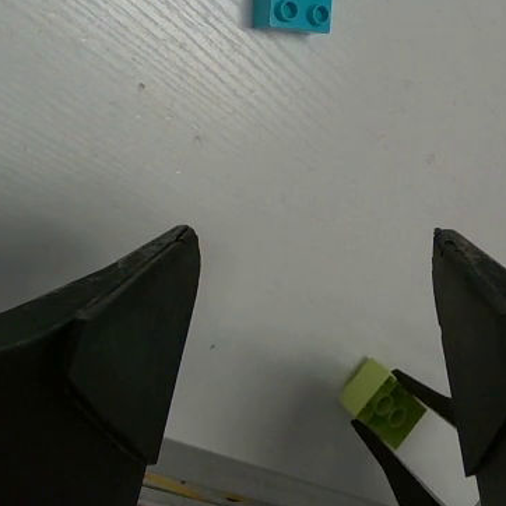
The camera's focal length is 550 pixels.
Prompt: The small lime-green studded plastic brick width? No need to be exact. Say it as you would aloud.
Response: Three centimetres.

